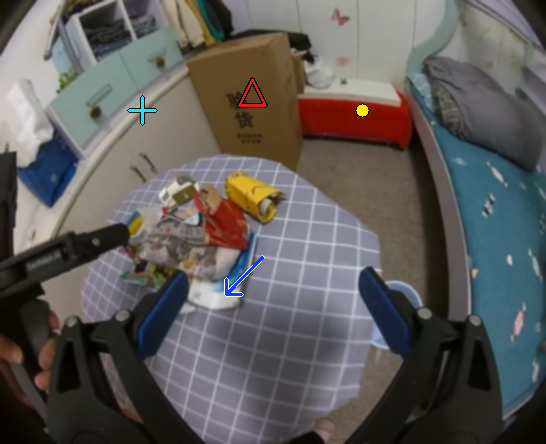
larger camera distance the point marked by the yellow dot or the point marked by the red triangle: the point marked by the yellow dot
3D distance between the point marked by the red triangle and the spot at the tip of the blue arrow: 35.7 inches
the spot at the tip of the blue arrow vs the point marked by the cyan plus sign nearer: the spot at the tip of the blue arrow
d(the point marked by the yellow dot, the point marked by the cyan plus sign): 47.1 inches
